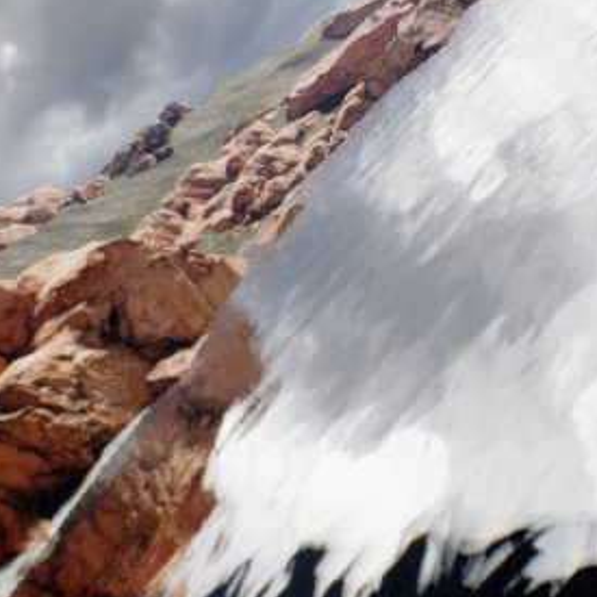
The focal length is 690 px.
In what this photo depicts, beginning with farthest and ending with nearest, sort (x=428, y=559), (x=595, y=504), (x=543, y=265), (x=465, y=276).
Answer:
(x=465, y=276)
(x=543, y=265)
(x=428, y=559)
(x=595, y=504)

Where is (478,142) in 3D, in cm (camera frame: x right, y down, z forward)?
(1996, -1731, 7359)

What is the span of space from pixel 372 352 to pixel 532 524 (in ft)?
85.3

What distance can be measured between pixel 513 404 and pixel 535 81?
48620 millimetres

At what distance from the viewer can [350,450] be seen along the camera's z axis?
4909 cm

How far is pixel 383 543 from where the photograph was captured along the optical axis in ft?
130

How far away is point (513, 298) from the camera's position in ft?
151

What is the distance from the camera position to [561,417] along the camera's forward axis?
34839mm

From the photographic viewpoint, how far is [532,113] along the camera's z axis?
2633 inches

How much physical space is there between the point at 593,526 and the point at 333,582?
53.3ft

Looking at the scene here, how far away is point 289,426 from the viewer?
5944cm

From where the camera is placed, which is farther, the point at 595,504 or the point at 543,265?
the point at 543,265

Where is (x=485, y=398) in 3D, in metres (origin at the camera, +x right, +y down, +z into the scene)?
(10.85, 5.48, 40.97)

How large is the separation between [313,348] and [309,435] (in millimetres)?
13344

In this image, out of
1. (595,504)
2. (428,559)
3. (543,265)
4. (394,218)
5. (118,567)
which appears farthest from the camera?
(394,218)

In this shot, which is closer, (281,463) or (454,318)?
(454,318)

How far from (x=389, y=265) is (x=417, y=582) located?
36.1m

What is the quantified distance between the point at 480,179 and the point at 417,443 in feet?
104

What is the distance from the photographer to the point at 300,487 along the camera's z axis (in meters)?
50.9

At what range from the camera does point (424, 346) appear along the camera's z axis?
167 feet

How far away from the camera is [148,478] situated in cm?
7754

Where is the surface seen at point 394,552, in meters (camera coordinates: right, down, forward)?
(5.08, 12.55, 38.42)

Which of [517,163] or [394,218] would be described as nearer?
[517,163]
